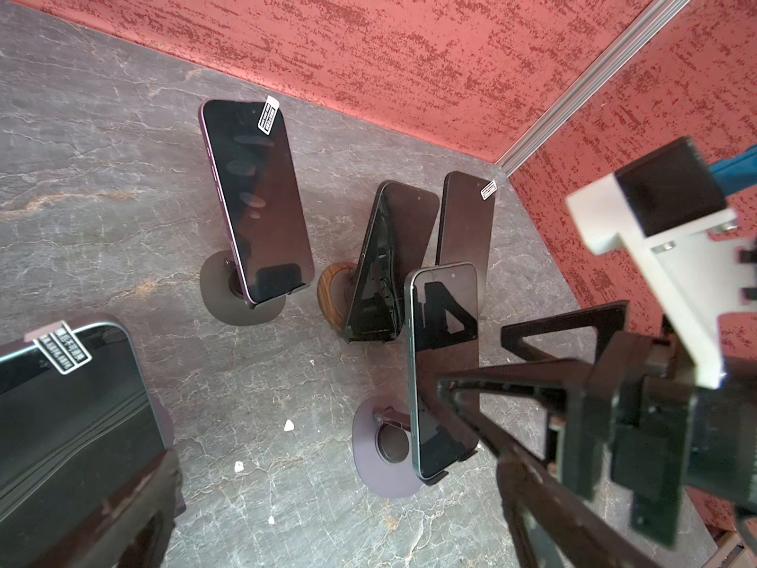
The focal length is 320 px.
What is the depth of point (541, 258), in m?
0.63
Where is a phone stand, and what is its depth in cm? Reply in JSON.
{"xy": [221, 287], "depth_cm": 31.1}
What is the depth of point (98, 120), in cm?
34.2
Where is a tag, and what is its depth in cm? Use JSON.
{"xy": [271, 105], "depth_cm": 26.1}
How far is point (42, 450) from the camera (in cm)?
12.9
